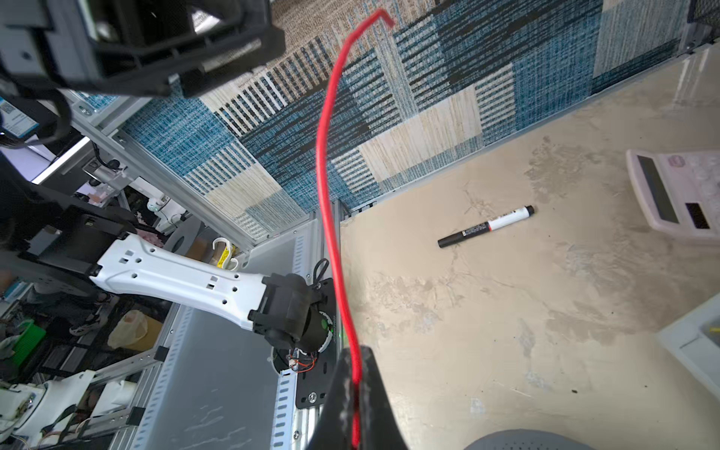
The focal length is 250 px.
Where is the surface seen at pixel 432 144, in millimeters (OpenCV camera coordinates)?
(173, -164, 570)

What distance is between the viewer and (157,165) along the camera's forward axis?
55.7cm

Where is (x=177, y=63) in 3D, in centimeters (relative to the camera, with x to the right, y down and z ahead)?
(-8.1, -6.7, 11.5)

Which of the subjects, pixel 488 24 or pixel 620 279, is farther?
pixel 488 24

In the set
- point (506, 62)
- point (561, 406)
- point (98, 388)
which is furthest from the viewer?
point (98, 388)

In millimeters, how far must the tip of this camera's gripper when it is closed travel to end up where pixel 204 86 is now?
195

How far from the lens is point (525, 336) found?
0.307m

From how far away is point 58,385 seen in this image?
0.667 m

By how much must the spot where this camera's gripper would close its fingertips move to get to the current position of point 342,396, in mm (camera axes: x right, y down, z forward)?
(-3, -5, -24)

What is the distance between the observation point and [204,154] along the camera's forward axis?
553mm

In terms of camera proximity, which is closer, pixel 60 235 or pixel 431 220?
pixel 60 235

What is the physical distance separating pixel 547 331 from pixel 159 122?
713 millimetres

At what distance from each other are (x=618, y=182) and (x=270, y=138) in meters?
0.592

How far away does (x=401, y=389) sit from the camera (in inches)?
13.40

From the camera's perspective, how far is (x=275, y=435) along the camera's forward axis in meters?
0.387

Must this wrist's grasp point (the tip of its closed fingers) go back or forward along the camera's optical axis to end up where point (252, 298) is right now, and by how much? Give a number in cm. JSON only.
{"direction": "forward", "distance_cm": 24.8}

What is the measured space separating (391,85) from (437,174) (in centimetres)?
19.2

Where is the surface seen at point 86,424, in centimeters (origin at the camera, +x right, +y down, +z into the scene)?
(-63.3, 44.6, 59.3)

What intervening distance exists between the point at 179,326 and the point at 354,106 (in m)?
0.695

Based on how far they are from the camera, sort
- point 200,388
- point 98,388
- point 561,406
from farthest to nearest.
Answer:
point 98,388 > point 200,388 > point 561,406

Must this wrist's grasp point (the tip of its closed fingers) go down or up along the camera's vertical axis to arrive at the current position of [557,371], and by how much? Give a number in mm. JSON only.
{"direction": "down", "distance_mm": 102}

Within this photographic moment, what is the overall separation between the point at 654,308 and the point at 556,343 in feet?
0.324

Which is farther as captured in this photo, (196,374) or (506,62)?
(196,374)

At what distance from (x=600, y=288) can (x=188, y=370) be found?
749 millimetres

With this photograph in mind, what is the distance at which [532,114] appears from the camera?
0.538 meters

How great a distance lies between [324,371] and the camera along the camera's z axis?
0.401 meters

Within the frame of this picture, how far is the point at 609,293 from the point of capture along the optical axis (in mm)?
291
